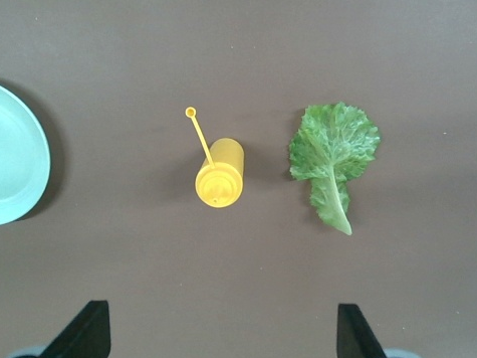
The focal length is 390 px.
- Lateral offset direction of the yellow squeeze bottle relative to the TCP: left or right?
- Left
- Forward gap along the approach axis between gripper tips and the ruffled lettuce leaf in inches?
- 13.6 inches
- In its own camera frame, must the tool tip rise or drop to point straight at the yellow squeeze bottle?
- Up
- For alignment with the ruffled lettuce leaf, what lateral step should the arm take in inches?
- 4.7 inches to the right
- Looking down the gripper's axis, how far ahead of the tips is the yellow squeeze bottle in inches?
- 8.6 inches
